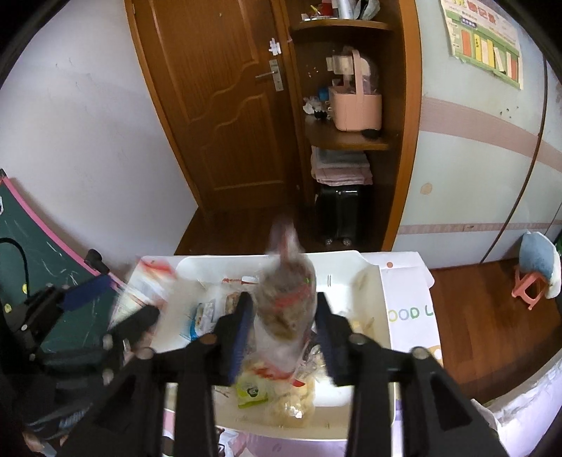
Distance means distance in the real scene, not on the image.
range point (177, 365) to point (137, 198): 48.7 inches
est. distance point (123, 255) to point (224, 146): 35.5 inches
camera depth of point (198, 240): 58.3 inches
point (224, 146) depth (from camera): 49.6 inches
